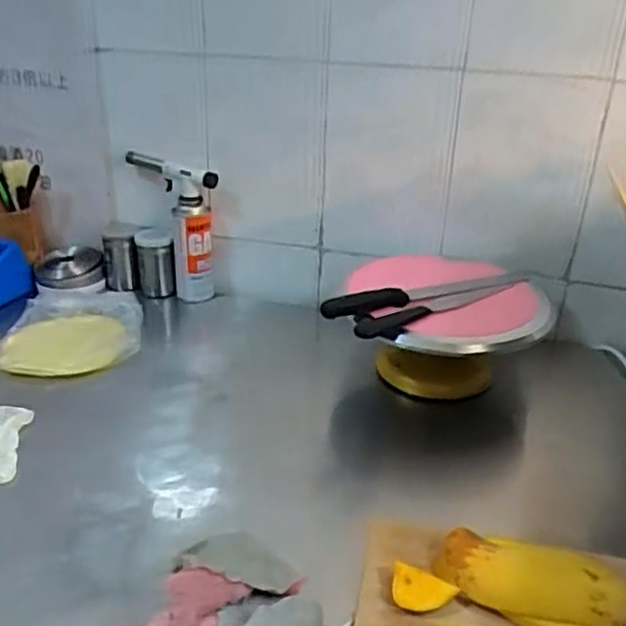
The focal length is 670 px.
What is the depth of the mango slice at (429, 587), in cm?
60.3
